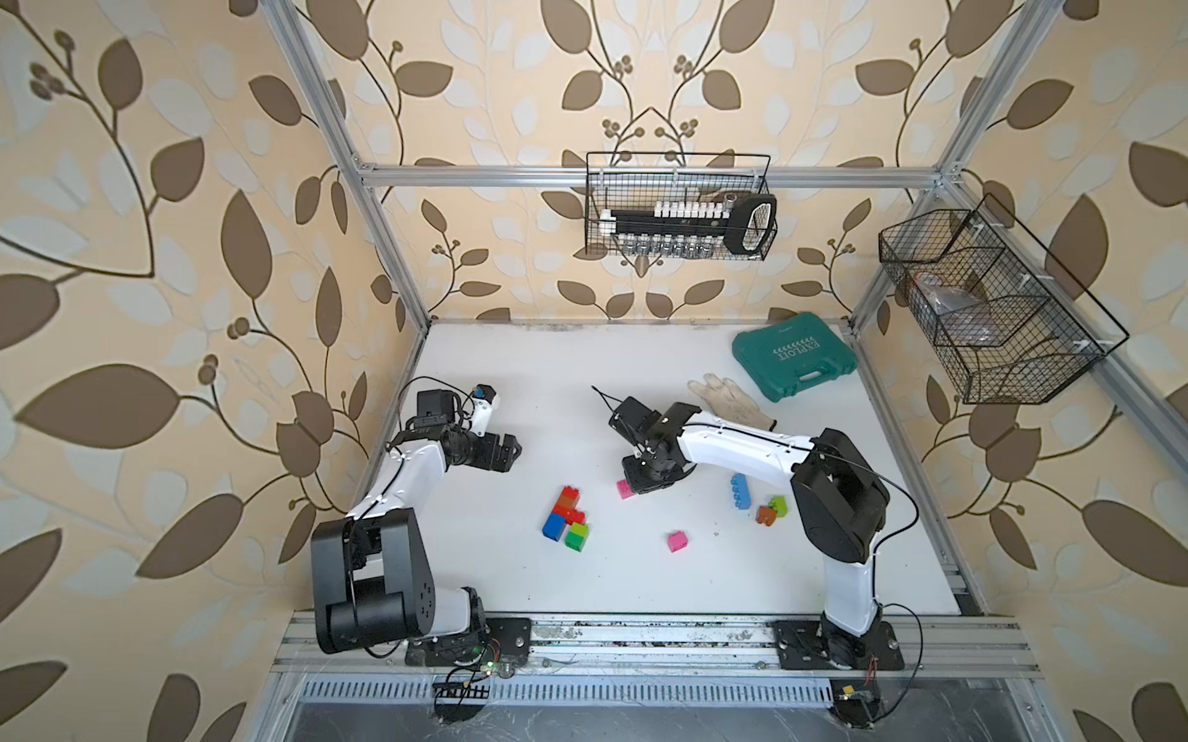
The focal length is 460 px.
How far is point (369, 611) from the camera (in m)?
0.43
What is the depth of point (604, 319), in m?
1.26
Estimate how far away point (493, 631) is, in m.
0.76
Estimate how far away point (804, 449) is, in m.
0.53
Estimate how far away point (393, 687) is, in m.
0.72
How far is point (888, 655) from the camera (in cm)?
74.2
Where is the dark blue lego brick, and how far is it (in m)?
(554, 527), 0.879 m
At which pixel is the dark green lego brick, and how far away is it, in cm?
(574, 541), 84.5 cm
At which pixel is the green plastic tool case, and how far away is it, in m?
(784, 355), 1.090 m
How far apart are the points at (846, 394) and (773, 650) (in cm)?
59.3
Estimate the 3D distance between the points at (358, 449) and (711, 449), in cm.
77.9
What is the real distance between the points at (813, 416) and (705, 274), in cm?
42.5
